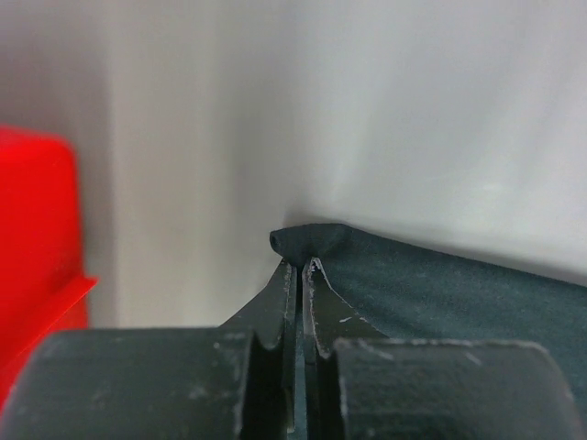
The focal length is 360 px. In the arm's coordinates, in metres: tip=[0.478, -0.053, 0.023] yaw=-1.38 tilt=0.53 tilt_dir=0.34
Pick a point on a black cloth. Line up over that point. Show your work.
Black cloth: pixel (413, 291)
Where the gripper would land: (294, 259)
Gap right in the image ≈ 0.049 m
Gap up in the image ≈ -0.009 m
Image right, in the arm's axes = (cos(yaw), sin(yaw)) = (cos(-1.38), sin(-1.38)) = (0.190, -0.982)
Image up, in the arm's axes = (-sin(yaw), cos(yaw)) = (0.982, 0.190)
Move = gap right × image right + gap up × image up = 0.049 × (0.190, -0.982) + (-0.009) × (0.982, 0.190) = (0.000, -0.050) m
Target = tip + move = (0.478, -0.053) + (0.000, -0.050) = (0.478, -0.103) m
Distance to move = √(0.000² + (-0.050)²) = 0.050 m
Already lined up (within 0.02 m)? 0.050 ≥ 0.02, so no
